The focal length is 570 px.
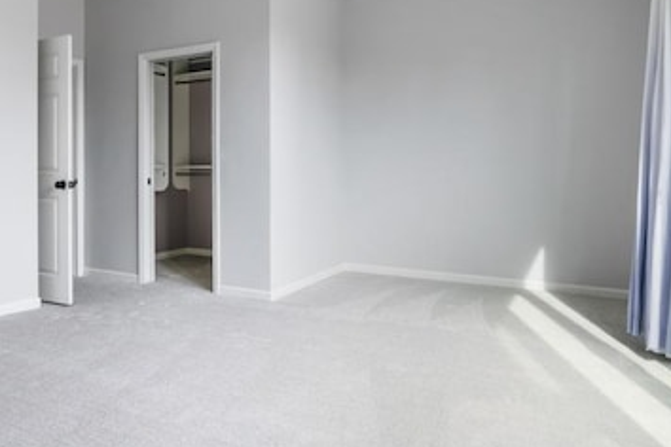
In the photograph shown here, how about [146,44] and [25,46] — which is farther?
[146,44]

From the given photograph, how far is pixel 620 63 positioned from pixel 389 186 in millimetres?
2111

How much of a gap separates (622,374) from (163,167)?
15.3 ft

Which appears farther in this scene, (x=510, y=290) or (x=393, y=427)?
(x=510, y=290)

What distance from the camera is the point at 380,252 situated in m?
5.71

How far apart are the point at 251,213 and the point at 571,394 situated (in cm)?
247

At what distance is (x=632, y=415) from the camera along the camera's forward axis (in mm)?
2645

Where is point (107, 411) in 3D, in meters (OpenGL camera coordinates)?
(-0.95, -0.78, -2.33)

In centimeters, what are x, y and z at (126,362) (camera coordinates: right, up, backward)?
(-110, -72, -291)

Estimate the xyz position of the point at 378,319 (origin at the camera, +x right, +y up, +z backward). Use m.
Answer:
(0.25, -0.63, -4.02)

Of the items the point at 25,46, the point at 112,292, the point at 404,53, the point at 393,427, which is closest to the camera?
the point at 393,427

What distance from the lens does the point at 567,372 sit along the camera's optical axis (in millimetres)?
3147

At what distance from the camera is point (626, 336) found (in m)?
3.81

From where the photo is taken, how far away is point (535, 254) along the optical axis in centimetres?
520

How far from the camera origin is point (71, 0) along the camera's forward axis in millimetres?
4869

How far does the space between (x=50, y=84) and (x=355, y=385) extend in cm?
312

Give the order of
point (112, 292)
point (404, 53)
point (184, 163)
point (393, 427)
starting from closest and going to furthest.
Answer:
1. point (393, 427)
2. point (112, 292)
3. point (404, 53)
4. point (184, 163)

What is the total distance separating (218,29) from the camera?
4.41m

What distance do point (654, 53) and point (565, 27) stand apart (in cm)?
177

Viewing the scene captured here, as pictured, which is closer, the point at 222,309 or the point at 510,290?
the point at 222,309

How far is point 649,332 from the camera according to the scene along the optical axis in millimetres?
3349

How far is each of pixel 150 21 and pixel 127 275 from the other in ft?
7.53

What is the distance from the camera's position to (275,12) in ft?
14.1
